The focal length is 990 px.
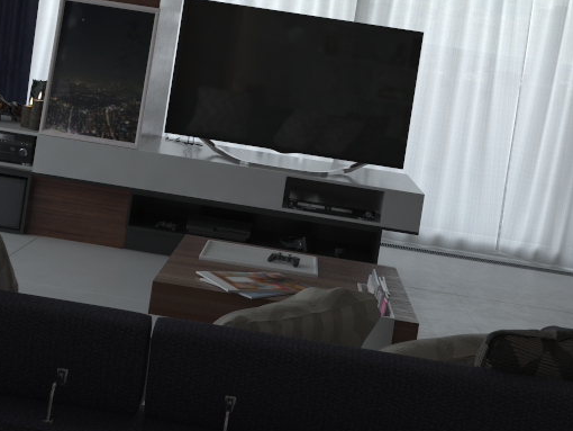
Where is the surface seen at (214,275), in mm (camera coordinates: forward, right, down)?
(3155, -226, 181)

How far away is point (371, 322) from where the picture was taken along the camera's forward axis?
191cm

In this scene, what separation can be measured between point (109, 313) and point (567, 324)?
366cm

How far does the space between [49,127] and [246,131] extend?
0.98m

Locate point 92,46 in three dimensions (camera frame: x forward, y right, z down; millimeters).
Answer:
(4833, -959, -828)

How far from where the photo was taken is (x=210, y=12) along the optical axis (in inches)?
195

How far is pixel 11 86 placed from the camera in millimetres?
6314

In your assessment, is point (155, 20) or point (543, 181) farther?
point (543, 181)

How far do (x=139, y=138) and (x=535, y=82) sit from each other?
2.78m

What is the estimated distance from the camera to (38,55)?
638cm

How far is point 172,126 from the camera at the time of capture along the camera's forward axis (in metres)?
5.05

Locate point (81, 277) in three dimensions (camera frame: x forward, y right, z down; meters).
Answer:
(4.32, -0.88, 0.26)

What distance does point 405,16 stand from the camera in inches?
247

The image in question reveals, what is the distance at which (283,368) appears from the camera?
163 cm

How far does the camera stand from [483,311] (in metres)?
4.90

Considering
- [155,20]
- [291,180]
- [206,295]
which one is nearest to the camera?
[206,295]

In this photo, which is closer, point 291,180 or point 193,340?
point 193,340

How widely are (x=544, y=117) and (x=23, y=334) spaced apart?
16.8 feet

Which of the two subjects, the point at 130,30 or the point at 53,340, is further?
the point at 130,30

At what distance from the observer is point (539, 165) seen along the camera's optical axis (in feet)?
21.0

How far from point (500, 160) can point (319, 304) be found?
15.5ft

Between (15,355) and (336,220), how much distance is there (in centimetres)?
332

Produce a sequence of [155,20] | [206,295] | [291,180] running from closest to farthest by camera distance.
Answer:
[206,295] → [155,20] → [291,180]
